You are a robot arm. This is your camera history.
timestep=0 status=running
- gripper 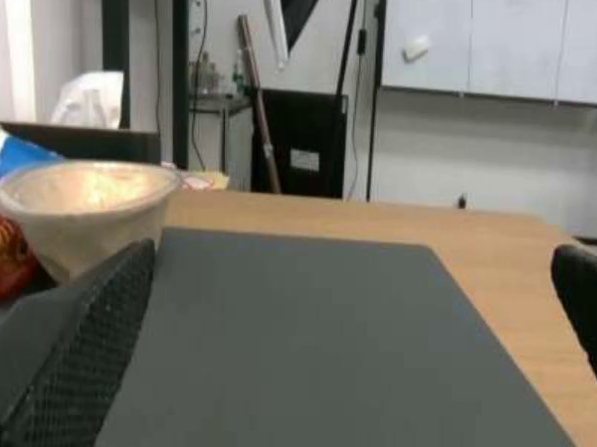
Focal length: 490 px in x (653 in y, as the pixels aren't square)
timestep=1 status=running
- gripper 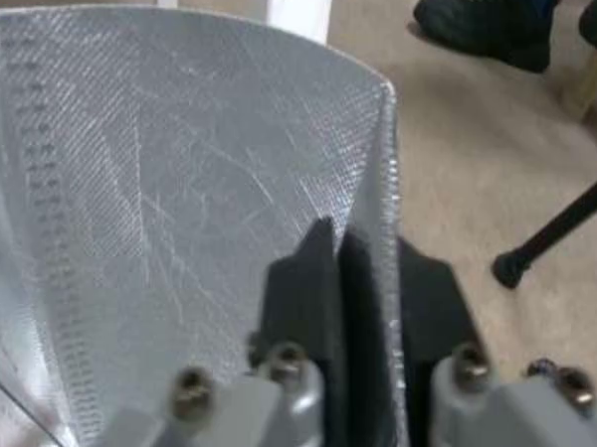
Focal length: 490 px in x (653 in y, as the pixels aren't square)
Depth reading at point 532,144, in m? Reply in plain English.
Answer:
About 0.76 metres.
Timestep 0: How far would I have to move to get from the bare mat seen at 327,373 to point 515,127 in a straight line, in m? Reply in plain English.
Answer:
Somewhere around 2.94 metres.
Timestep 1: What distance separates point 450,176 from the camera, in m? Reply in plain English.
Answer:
The depth is 0.65 metres.
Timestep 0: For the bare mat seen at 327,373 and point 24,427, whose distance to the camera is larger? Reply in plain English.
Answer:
The farther one is the bare mat seen at 327,373.
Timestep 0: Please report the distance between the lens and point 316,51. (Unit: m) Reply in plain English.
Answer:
Roughly 2.76 metres from the viewpoint.
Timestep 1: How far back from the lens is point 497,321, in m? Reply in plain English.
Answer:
The camera is 0.49 metres from point 497,321.
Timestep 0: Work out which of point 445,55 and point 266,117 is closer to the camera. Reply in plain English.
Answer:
Point 445,55, I think.
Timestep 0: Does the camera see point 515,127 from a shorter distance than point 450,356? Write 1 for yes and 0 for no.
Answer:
0
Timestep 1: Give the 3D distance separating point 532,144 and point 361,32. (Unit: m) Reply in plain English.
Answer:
Somewhere around 0.34 metres.
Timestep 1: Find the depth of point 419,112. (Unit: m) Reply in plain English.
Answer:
The camera is 0.75 metres from point 419,112.
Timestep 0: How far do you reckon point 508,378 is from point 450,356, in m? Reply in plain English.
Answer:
I get 0.04 metres.
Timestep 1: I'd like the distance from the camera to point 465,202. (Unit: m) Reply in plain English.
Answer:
Maybe 0.61 metres.
